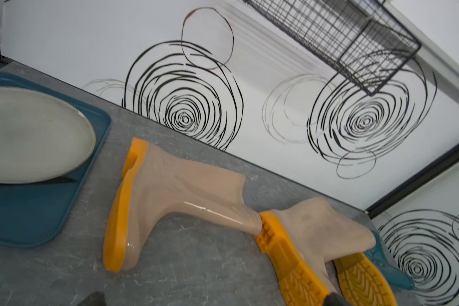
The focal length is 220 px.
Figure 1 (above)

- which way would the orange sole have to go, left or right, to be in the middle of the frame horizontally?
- Right.
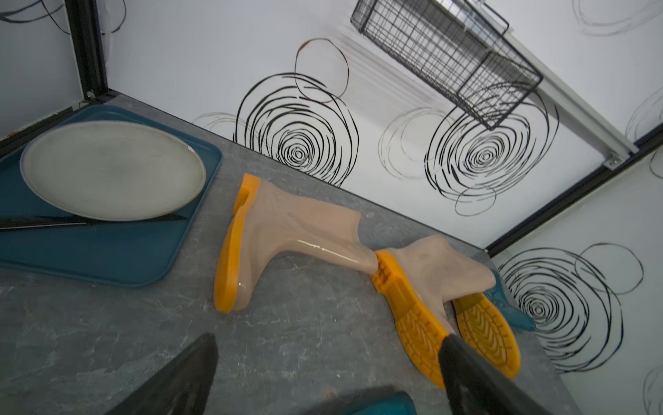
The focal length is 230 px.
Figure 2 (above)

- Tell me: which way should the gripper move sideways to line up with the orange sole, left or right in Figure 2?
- Left.
